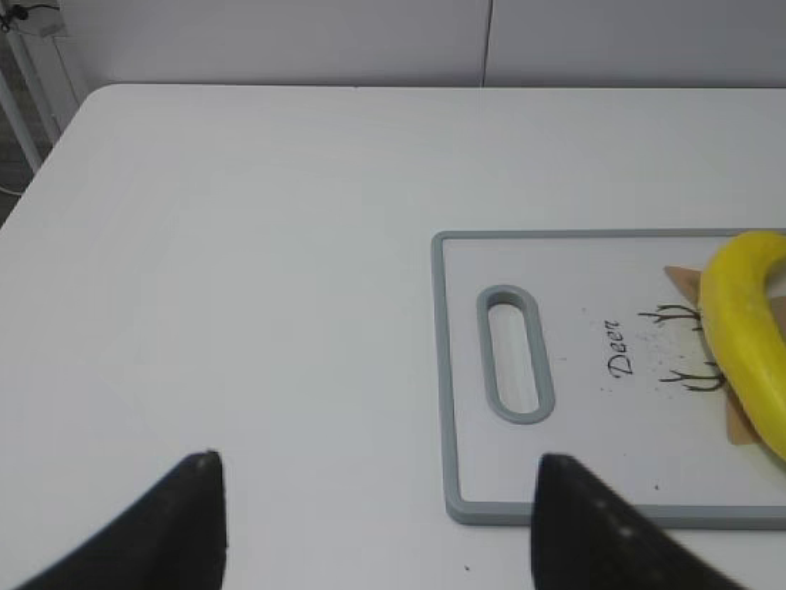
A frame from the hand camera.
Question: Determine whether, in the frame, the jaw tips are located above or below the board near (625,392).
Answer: In the frame, the jaw tips are below the board near (625,392).

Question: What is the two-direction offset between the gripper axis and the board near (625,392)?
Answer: The alignment correction needed for the board near (625,392) in the tool frame is 14.9 centimetres right and 11.1 centimetres down.

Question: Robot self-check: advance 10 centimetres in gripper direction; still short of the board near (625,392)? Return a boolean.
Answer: true

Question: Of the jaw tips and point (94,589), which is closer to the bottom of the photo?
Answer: Point (94,589) is nearer the bottom of the photo than the jaw tips.

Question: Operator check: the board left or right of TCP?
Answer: For alignment with the board, the direction of travel is right.

